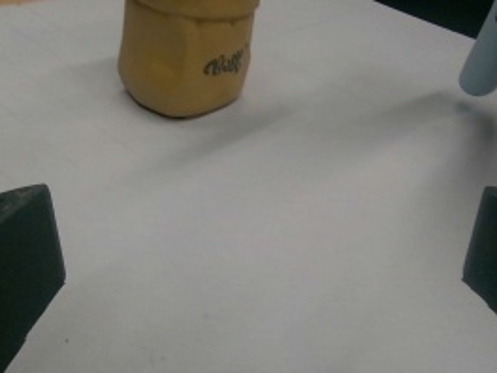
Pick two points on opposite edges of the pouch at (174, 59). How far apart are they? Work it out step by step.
Real size ≈ 7.9 cm
Opposite edges: (119, 59), (249, 59)
Apparent size = 249 − 119 = 130 px
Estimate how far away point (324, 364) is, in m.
0.151
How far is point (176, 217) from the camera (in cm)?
19.3
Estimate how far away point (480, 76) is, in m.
0.311
